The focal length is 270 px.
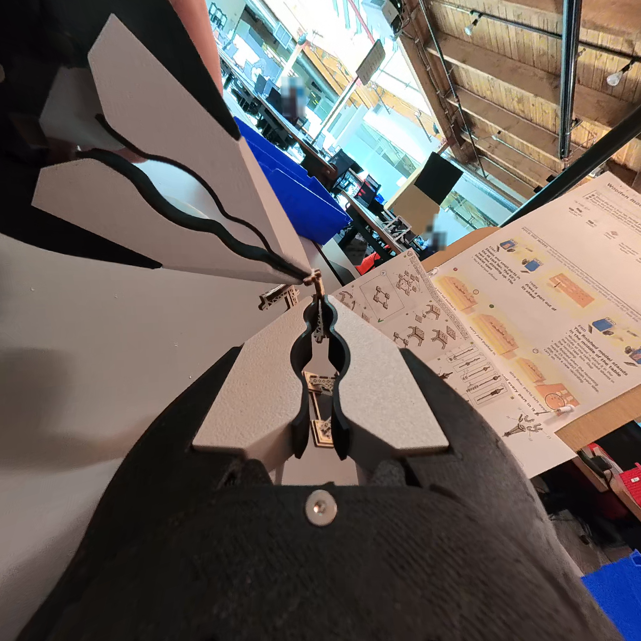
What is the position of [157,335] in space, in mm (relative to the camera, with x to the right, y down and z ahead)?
(-133, 12, 220)

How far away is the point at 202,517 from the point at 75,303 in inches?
8.57

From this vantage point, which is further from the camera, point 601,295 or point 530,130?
point 530,130

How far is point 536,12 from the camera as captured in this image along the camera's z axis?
2.795m

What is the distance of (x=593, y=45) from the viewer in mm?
2850

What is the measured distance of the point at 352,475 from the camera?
0.845 ft

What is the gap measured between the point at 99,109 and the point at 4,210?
46mm

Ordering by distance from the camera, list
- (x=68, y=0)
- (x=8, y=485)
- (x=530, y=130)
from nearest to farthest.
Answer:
1. (x=68, y=0)
2. (x=8, y=485)
3. (x=530, y=130)

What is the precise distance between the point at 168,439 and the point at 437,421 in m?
0.067

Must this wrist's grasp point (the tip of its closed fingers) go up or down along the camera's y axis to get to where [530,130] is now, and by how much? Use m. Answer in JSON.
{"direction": "up", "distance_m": 3.306}

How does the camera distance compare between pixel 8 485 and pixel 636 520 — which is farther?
pixel 636 520

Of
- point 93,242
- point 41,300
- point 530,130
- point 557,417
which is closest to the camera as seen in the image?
point 93,242

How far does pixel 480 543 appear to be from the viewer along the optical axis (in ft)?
0.149

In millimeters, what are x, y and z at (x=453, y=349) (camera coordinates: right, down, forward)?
(196, 42, 397)

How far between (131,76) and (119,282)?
7.59 inches

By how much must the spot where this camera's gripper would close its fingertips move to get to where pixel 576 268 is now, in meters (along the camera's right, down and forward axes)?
(0.399, -0.067, 0.267)

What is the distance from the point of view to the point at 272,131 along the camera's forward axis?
3.330 meters

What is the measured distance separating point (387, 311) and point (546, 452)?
26.0 centimetres

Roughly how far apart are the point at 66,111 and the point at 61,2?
0.093ft

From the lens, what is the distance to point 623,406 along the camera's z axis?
34.1 cm

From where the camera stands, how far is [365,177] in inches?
176.99

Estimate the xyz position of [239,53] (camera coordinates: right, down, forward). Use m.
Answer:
(-1.369, -4.514, 4.548)

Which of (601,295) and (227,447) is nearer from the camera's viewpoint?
(227,447)

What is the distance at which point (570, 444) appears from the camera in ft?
1.116

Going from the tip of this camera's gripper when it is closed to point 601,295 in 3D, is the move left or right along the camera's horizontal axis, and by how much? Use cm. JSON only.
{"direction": "right", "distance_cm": 41.2}

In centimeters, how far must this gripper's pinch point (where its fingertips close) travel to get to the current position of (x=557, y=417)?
39.5

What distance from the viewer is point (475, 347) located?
392 millimetres
